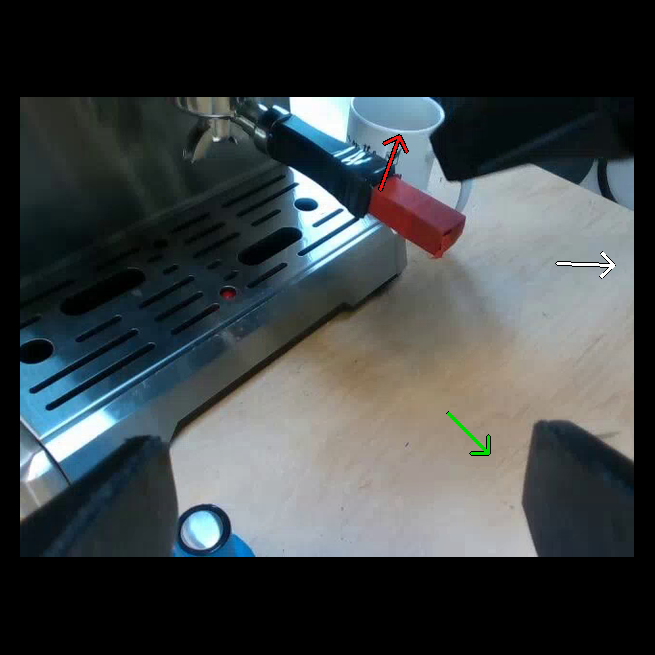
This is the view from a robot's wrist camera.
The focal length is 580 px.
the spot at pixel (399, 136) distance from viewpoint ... 47.0 cm
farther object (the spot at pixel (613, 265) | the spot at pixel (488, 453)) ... the spot at pixel (613, 265)
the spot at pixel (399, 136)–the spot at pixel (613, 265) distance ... 23.1 cm
